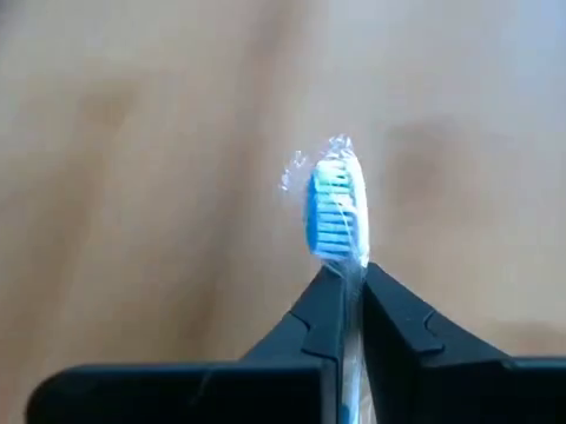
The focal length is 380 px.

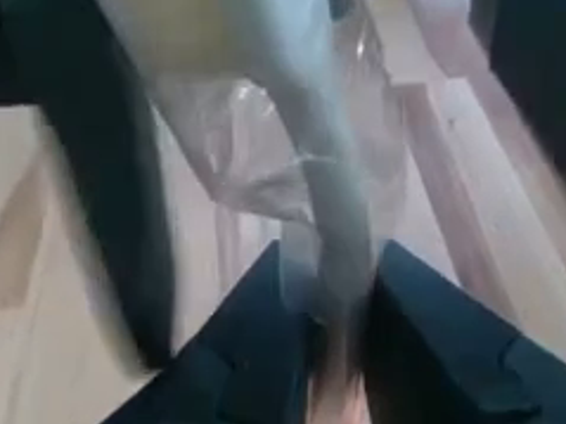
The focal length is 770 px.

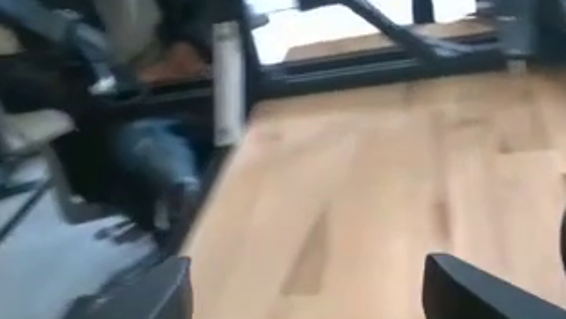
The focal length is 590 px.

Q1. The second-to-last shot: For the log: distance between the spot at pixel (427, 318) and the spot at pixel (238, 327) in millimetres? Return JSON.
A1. {"estimate_mm": 19}

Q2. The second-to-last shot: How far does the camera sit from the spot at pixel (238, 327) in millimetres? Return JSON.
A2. {"estimate_mm": 77}

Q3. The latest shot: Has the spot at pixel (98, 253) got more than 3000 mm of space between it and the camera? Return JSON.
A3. {"estimate": false}

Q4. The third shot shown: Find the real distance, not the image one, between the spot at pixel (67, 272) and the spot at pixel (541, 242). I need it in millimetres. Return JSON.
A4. {"estimate_mm": 1773}

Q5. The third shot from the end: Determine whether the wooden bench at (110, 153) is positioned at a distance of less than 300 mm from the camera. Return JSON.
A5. {"estimate": true}

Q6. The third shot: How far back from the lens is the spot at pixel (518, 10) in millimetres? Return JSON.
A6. {"estimate_mm": 729}

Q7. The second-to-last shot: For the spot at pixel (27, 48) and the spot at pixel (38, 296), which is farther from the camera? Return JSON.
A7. {"estimate": "spot at pixel (38, 296)"}

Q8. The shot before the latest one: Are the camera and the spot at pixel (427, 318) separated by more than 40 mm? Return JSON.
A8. {"estimate": true}

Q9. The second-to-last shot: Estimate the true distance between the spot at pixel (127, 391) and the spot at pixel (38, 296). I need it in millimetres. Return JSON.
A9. {"estimate_mm": 68}

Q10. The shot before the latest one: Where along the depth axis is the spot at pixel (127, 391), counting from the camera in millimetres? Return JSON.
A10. {"estimate_mm": 291}

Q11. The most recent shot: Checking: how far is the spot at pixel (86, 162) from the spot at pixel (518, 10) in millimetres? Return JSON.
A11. {"estimate_mm": 949}

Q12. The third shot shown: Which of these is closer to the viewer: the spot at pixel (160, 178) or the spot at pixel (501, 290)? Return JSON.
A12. {"estimate": "spot at pixel (501, 290)"}

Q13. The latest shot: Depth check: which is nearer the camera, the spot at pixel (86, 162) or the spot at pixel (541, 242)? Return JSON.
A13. {"estimate": "spot at pixel (541, 242)"}

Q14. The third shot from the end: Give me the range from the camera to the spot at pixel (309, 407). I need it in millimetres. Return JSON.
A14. {"estimate_mm": 35}

